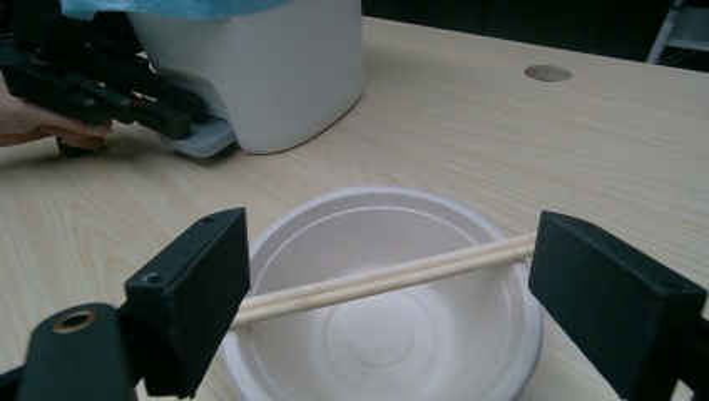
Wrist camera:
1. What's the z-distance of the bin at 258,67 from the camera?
Looks like 11 inches.
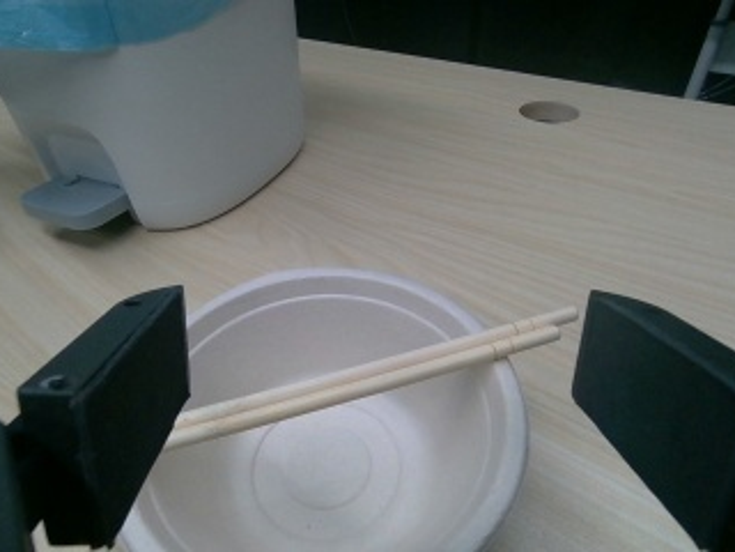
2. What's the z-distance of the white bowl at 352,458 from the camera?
Looks like 8 inches.
